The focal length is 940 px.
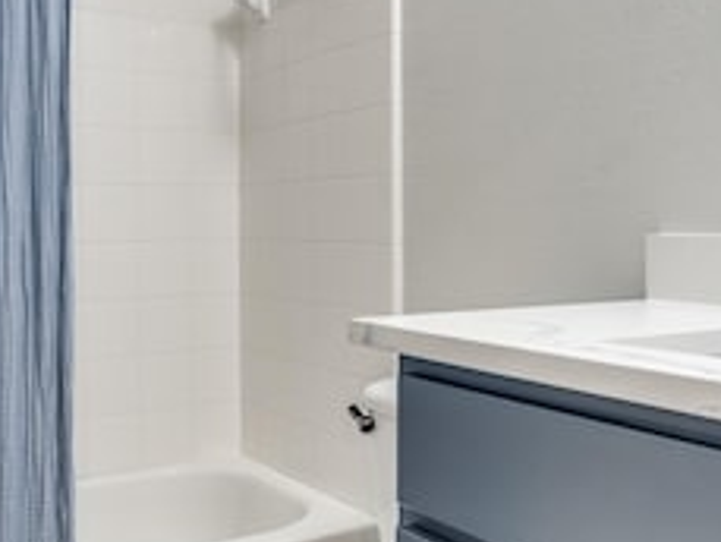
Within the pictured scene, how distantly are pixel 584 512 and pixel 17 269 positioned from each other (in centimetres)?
123

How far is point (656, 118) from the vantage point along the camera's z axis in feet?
4.59

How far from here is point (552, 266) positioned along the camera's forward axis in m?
1.60

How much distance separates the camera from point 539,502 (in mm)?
876

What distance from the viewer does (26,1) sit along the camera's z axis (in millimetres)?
1736

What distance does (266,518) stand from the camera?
2363mm

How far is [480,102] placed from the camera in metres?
1.75

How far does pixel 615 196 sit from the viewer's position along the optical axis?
1471 mm

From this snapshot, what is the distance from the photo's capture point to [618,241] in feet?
4.82

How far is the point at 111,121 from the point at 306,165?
55 cm

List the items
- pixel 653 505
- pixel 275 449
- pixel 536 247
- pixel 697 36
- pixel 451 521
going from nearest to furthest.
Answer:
pixel 653 505
pixel 451 521
pixel 697 36
pixel 536 247
pixel 275 449

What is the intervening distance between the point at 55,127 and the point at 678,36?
1115 millimetres

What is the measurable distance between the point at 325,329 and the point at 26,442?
76cm

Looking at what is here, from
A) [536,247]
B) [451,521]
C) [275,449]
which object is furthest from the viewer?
[275,449]

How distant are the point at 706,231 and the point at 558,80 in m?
0.39

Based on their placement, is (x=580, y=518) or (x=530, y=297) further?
(x=530, y=297)

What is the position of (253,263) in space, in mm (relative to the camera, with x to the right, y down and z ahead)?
(-294, -26, 2567)

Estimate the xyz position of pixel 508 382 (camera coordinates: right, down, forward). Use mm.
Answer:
(144, 107, 923)

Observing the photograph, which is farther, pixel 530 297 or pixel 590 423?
pixel 530 297

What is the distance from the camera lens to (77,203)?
2.40 m

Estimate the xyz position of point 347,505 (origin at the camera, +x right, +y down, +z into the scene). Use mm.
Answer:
(-30, 527, 2150)

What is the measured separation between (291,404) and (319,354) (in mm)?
202

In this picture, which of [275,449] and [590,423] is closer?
[590,423]
